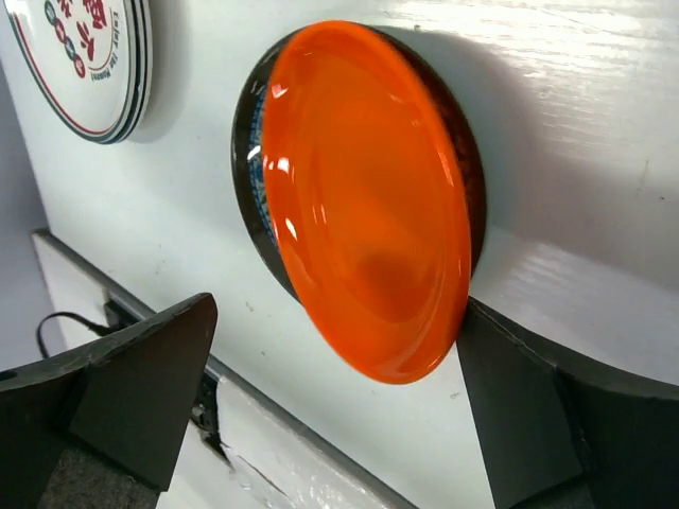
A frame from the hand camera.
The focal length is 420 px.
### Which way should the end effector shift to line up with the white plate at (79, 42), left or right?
left

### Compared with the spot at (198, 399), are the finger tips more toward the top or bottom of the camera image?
top

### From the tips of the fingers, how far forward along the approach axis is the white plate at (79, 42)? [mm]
225

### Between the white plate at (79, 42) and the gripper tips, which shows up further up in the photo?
the white plate at (79, 42)

